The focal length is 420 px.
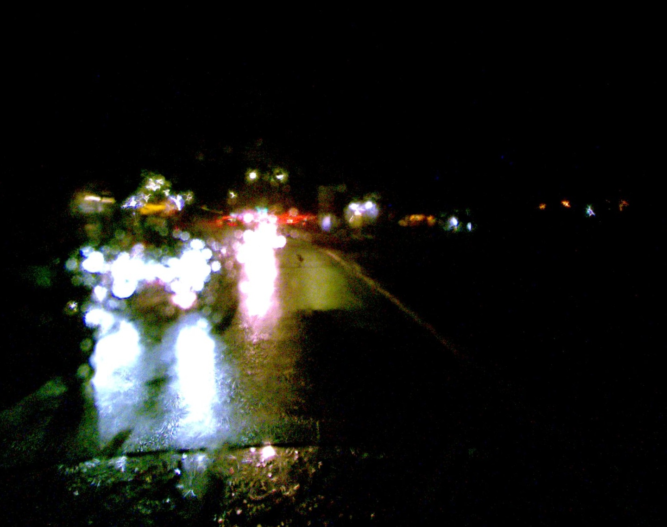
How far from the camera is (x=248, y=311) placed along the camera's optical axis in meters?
8.60

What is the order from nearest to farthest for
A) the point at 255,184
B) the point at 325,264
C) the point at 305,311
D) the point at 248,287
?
the point at 305,311, the point at 248,287, the point at 325,264, the point at 255,184

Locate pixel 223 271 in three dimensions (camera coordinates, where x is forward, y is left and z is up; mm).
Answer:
(12124, 3199, -231)

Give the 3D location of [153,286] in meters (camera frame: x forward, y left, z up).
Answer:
(8.61, 3.73, -0.47)

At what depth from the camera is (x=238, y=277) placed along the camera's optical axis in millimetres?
14104

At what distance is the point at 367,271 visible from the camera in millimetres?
13871

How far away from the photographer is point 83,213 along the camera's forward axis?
21365mm

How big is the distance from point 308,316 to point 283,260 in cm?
1225

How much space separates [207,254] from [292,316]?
3159mm

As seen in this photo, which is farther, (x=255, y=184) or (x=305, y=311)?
(x=255, y=184)

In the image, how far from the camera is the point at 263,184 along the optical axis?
77.8 metres

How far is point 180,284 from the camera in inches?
347

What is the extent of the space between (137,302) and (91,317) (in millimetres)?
4305

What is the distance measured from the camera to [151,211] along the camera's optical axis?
18536 mm

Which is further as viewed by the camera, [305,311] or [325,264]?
[325,264]

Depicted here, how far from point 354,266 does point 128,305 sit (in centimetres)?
821

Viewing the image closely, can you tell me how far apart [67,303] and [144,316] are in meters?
4.49

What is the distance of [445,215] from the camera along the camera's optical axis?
63.9 meters

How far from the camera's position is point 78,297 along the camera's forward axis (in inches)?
175

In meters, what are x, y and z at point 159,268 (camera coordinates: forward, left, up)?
(8.67, 3.65, -0.10)

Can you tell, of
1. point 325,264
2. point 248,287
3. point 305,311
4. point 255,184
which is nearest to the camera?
point 305,311

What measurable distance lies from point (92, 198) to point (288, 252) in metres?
11.0
